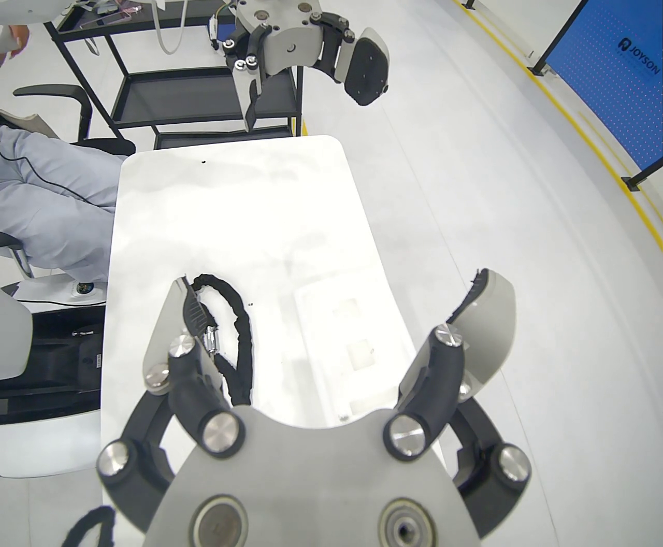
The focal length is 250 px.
Q1. Find the distance between the black cart near (207,94) and the camera. Give it in cm.
A1. 106.3 cm

Q2. Would you say the lock near (238,321) is behind the point at (177,98), depth-wise, from the camera's view? Answer yes or no.
A2. No

Q3. camera to the point at (305,422) distance pls
Give it in cm.
A3. 44.7 cm

Q4. In this picture, how far from the camera is the point at (278,103) in cm?
A4. 100.3 cm

Q5. Range to the point at (105,354) in cm?
A5. 45.4 cm

